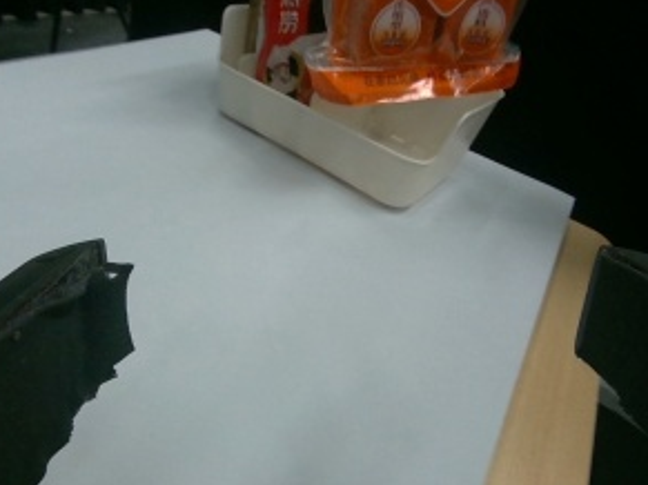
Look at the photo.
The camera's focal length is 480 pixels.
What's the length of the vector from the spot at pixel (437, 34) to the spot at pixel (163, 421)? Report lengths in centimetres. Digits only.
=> 30.1
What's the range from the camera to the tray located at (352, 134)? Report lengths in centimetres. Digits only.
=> 38.0
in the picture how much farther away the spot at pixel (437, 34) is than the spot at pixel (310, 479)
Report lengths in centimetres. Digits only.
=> 13.3
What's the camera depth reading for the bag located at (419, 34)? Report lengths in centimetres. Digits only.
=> 33.8
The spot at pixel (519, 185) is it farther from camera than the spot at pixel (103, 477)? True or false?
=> true
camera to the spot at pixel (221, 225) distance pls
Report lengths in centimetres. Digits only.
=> 32.7
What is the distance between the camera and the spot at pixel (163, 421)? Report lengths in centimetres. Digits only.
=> 20.8
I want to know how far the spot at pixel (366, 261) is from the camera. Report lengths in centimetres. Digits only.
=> 34.0
